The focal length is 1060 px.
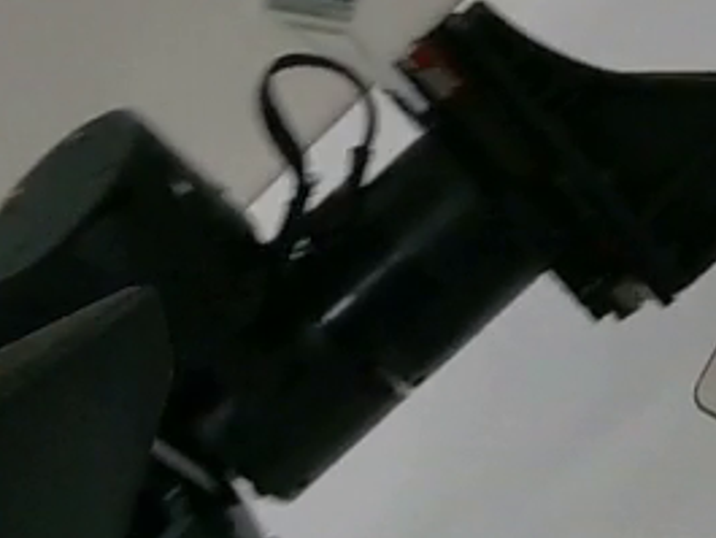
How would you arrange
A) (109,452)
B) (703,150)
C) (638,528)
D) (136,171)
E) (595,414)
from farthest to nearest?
1. (595,414)
2. (638,528)
3. (703,150)
4. (136,171)
5. (109,452)

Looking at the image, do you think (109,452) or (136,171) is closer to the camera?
(109,452)

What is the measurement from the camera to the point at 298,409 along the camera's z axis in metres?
0.302

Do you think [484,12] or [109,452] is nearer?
[109,452]

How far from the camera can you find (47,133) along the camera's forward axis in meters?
0.969

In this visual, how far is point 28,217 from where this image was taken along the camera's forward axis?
0.280 metres

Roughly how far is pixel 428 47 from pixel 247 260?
7.4 centimetres

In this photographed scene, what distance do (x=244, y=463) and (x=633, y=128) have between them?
0.142 meters

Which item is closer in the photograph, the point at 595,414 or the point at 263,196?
the point at 595,414

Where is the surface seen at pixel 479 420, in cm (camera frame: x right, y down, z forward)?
(7.6, 9.3, 66.1)

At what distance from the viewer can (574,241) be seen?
11.41 inches

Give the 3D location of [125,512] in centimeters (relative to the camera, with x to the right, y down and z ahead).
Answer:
(-2.9, 3.1, 14.3)

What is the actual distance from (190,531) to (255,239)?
7.8 cm

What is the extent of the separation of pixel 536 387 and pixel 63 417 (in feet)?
1.744

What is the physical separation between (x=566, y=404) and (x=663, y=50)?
23.7 centimetres

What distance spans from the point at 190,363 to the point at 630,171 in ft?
0.422

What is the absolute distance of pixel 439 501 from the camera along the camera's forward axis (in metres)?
0.663

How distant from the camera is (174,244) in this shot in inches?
10.73

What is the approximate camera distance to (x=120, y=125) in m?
0.279

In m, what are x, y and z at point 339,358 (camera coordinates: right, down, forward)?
(-0.004, 0.024, 0.301)

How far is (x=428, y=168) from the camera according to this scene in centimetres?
29.7

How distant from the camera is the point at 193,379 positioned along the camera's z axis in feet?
0.963

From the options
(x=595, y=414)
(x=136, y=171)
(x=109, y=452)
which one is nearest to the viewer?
(x=109, y=452)
